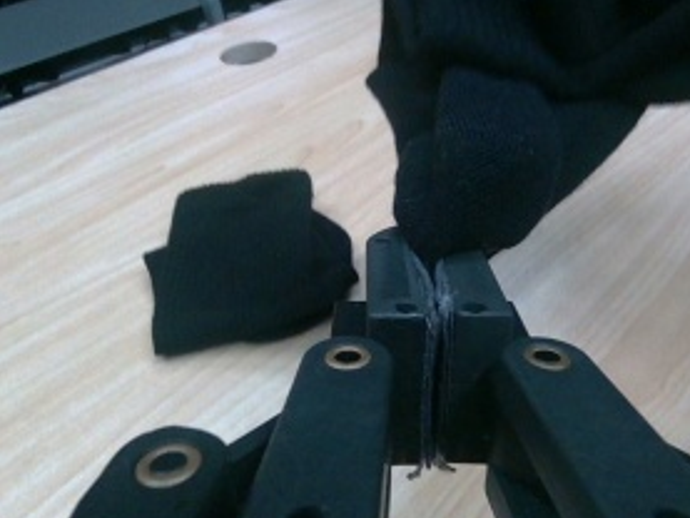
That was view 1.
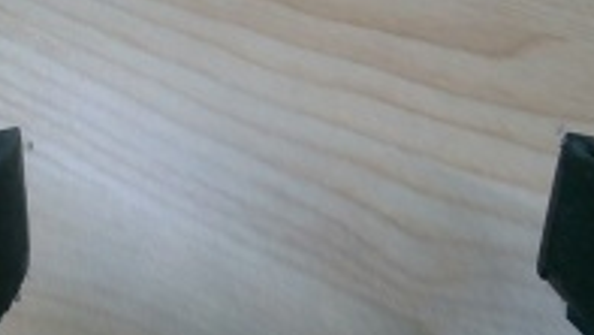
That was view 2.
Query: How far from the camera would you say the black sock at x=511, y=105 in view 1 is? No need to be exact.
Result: approx. 118 millimeters
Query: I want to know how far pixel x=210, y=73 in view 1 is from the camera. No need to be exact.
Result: approx. 450 millimeters
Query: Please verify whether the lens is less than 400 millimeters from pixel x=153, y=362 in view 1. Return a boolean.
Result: true
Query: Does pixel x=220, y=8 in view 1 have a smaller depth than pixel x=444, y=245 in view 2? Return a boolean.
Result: false
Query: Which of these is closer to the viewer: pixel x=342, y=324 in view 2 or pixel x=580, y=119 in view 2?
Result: pixel x=342, y=324 in view 2
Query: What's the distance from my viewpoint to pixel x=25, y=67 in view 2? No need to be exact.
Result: approx. 156 millimeters
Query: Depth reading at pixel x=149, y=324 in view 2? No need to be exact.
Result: approx. 123 millimeters
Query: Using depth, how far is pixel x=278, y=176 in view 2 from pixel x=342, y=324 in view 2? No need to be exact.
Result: approx. 34 millimeters
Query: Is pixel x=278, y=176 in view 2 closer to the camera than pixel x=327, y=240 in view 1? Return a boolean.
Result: true
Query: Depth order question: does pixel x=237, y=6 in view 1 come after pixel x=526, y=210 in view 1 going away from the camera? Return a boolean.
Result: true
